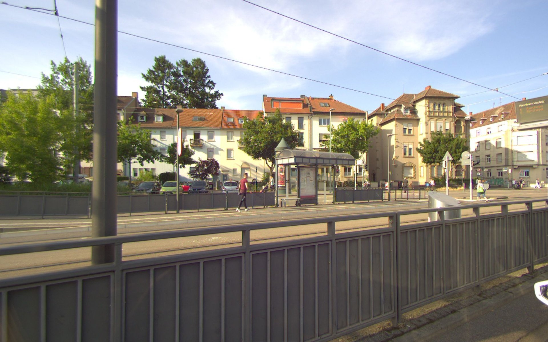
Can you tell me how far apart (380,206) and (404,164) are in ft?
134

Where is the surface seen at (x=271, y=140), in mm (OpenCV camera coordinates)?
(-672, -4169, 36777)

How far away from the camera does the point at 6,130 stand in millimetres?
22797

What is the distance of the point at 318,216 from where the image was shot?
38.9 ft

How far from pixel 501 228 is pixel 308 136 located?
153ft

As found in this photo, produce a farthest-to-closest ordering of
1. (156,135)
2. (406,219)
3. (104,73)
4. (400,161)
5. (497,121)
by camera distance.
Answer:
(497,121)
(400,161)
(156,135)
(406,219)
(104,73)

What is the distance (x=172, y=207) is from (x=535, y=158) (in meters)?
76.1

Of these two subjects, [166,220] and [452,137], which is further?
[452,137]

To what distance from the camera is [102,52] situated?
149 centimetres

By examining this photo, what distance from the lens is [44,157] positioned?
19.8 metres

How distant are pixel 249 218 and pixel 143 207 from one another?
189 inches

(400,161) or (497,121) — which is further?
(497,121)

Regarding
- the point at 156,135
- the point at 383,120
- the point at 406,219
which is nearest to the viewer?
the point at 406,219

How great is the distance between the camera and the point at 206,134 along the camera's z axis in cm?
4805

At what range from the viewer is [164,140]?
46986mm

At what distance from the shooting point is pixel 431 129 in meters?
42.2

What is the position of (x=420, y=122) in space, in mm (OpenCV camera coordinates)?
(26067, -8803, 50635)

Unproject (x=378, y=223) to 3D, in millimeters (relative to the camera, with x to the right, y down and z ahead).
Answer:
(3478, 1655, 9586)

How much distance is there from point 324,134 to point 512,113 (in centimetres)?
3316

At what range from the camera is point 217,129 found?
158 feet

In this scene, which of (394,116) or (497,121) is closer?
(394,116)

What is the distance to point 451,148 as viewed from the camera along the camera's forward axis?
40743 mm

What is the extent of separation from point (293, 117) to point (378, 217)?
3989 cm
